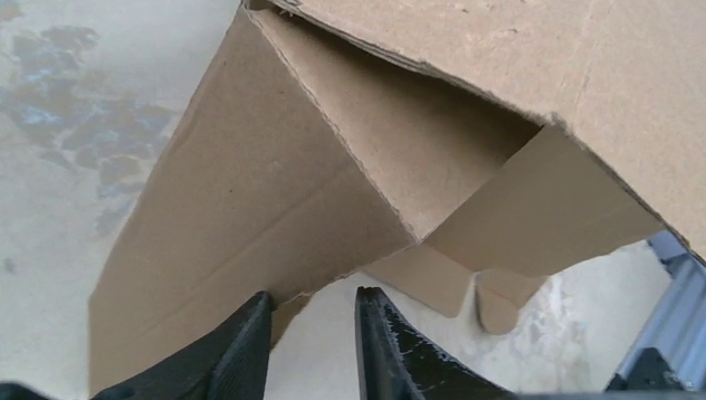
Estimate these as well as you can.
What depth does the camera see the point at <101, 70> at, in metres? 0.367
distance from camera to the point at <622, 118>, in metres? 0.112
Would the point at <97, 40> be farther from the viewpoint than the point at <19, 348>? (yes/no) yes
